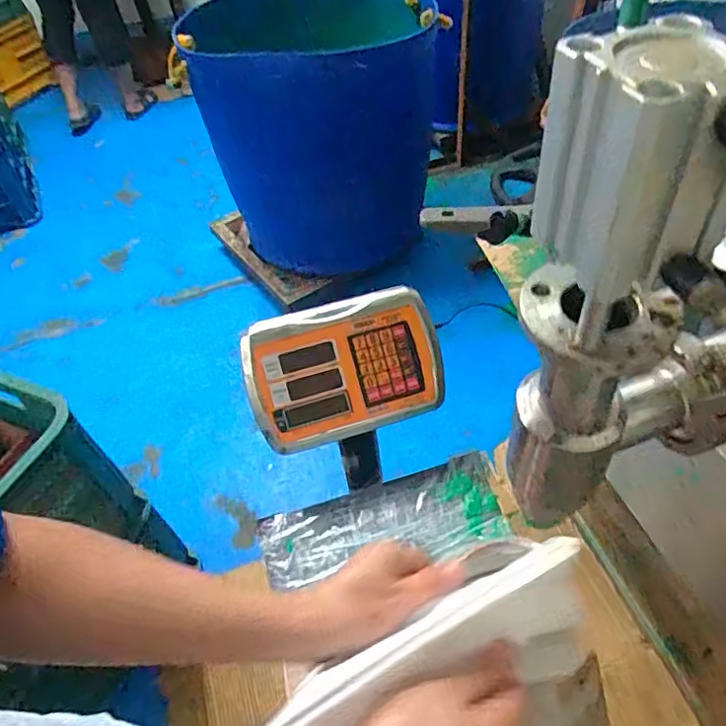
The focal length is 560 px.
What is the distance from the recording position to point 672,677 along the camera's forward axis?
0.829 meters

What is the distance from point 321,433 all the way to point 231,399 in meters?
0.883

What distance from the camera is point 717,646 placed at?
737mm

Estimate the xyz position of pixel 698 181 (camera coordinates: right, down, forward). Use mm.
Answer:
(79, -42, 127)

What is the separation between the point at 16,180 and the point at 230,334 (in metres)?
0.893

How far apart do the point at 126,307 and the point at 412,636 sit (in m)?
1.606

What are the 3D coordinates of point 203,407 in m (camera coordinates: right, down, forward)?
(-0.430, 0.121, 1.560)

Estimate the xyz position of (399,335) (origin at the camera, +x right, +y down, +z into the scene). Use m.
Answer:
(0.047, -0.035, 0.719)

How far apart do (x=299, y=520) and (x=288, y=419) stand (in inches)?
5.32

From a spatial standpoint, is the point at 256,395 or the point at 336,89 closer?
the point at 256,395

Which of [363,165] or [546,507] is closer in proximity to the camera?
[546,507]

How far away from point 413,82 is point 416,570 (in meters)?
1.194

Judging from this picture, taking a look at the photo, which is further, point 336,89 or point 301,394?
point 336,89

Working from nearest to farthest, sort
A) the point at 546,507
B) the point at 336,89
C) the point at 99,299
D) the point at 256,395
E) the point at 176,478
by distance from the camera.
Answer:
the point at 546,507, the point at 256,395, the point at 336,89, the point at 176,478, the point at 99,299

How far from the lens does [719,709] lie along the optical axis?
74.2 cm

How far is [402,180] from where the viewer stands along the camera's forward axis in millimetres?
1542

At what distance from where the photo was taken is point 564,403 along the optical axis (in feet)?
0.667

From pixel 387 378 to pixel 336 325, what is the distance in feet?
0.307

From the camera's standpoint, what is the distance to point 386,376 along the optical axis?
28.44 inches

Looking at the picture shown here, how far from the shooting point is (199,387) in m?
1.603

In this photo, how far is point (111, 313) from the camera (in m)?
1.744

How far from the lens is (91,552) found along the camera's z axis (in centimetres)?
35.7

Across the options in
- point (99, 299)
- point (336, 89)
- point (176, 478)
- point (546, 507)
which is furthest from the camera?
point (99, 299)
